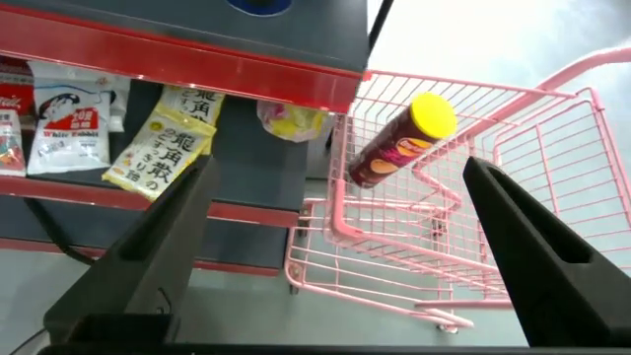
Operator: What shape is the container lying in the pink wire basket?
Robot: It is a cylinder.
Operator: nearer the camera? the spot at column 163, row 154 or the spot at column 308, row 230
Robot: the spot at column 163, row 154
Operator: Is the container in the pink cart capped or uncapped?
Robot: Capped
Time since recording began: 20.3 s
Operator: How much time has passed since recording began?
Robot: 20.3 seconds have passed since recording began.
Operator: Which of the yellow lid located at column 434, row 115 and the spot at column 105, row 174 is at the greater distance from the camera?
Robot: the spot at column 105, row 174
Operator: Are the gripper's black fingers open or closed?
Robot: The gripper is open.
